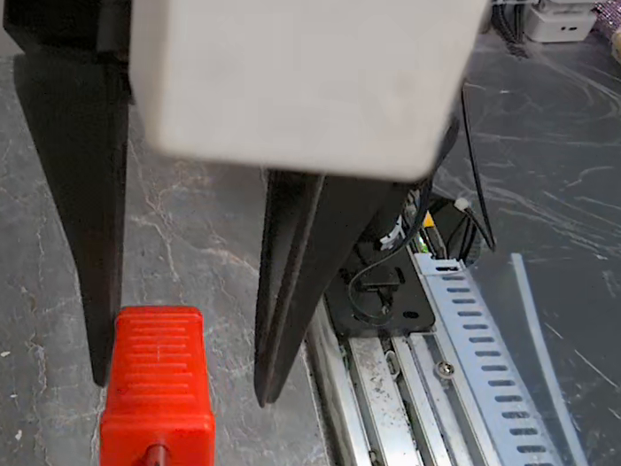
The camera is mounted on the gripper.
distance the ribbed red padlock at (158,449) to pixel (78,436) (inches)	11
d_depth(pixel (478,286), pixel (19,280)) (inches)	3
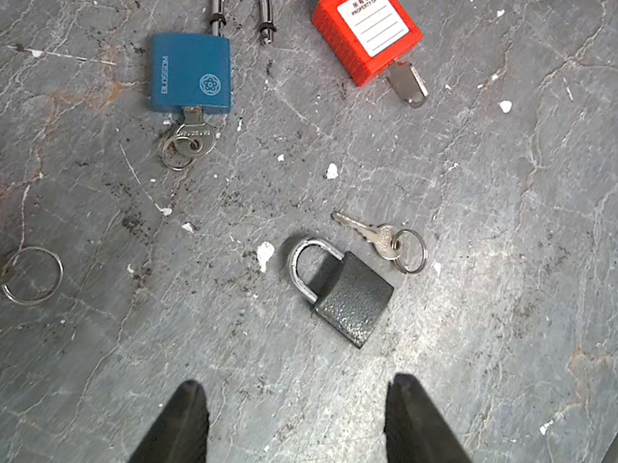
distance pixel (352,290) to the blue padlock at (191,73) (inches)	5
